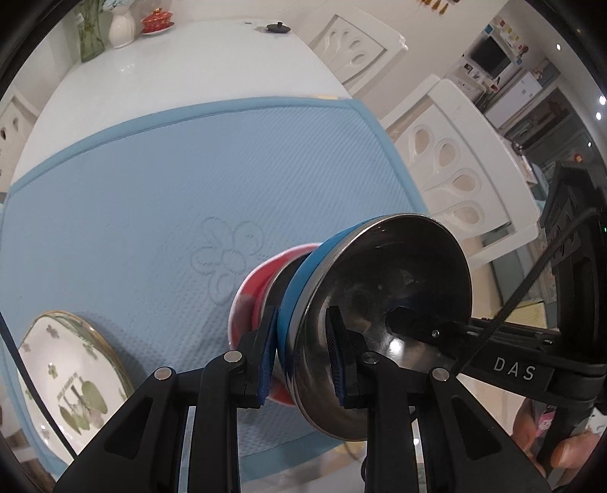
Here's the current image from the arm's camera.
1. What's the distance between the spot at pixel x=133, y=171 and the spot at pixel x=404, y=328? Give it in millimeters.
approximately 331mm
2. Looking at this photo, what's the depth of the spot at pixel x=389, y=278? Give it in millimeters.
approximately 141mm
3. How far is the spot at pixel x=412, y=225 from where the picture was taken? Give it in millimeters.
approximately 118mm
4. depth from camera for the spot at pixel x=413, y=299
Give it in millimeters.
approximately 142mm
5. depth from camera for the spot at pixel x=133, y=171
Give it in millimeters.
approximately 227mm
